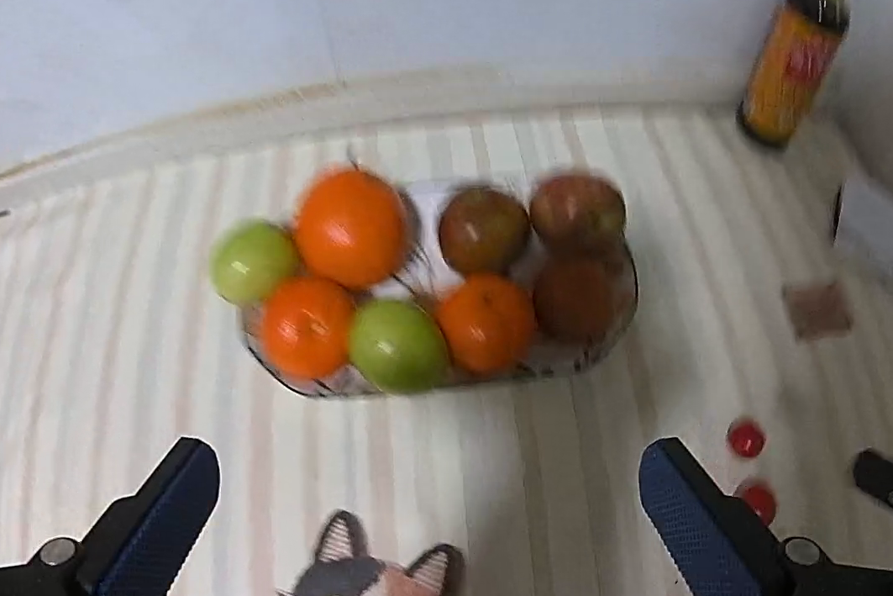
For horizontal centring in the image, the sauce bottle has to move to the left.
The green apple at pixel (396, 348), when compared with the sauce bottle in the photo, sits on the left.
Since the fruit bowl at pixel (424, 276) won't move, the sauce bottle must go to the left in the image to meet it.
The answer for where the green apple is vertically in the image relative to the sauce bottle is down.
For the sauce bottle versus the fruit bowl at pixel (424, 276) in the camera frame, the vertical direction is up.
